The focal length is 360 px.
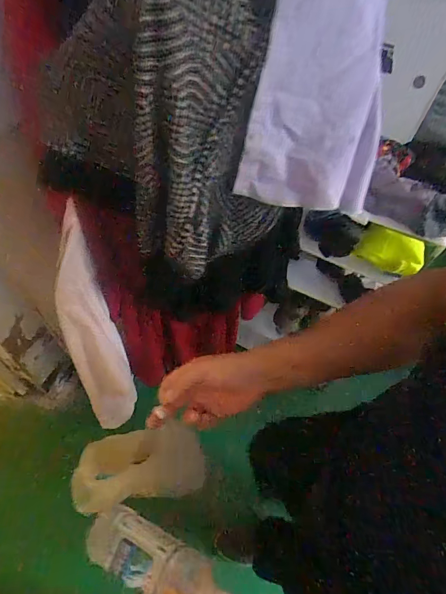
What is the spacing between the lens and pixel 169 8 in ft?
1.291

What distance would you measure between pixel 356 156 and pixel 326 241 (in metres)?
0.422

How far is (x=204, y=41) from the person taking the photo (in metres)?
0.431

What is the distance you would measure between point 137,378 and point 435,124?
2005 millimetres

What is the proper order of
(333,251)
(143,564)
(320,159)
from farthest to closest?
1. (333,251)
2. (320,159)
3. (143,564)

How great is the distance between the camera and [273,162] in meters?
0.579

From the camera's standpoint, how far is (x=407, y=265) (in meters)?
0.914

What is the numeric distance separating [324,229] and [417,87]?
504 millimetres

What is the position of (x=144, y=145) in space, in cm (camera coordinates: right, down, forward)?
(-10.9, -21.0, 49.9)

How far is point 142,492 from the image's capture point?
2.358ft

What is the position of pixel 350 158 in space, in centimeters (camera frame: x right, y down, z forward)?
(20.7, -22.5, 58.7)

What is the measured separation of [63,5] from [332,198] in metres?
0.447

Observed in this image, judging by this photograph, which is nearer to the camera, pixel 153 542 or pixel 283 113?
pixel 153 542

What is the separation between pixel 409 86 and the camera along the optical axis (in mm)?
1024

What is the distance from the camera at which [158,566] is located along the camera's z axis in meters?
0.371

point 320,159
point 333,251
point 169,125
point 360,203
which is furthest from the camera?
point 333,251

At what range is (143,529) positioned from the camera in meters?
0.405

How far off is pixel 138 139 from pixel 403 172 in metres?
0.717

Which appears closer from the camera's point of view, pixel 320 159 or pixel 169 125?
pixel 169 125

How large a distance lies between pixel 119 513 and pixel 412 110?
48.87 inches

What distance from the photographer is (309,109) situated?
1.746ft

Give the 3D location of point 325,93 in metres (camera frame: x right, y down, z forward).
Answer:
(0.148, -0.295, 0.524)

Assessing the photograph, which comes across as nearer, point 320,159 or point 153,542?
point 153,542
